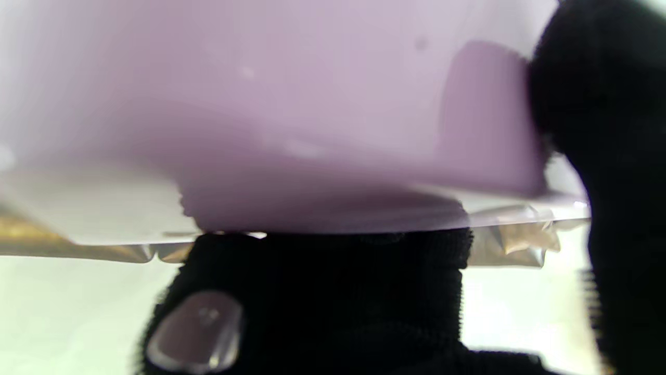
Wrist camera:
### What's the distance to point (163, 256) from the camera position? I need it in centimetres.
36.1 centimetres from the camera.

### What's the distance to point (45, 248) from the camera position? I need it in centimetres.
32.2 centimetres from the camera.

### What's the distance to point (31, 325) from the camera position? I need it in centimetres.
30.6 centimetres from the camera.

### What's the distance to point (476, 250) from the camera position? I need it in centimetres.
58.2 centimetres from the camera.

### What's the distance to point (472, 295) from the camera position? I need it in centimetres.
55.9 centimetres from the camera.

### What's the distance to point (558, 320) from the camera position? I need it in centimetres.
66.7 centimetres from the camera.

